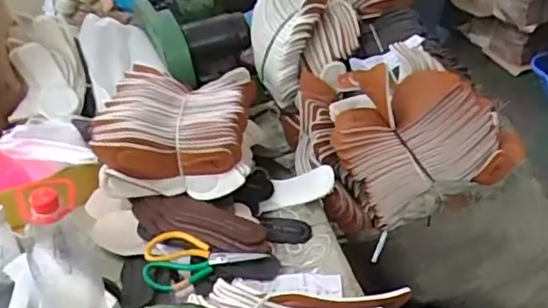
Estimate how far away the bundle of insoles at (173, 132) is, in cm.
106.0
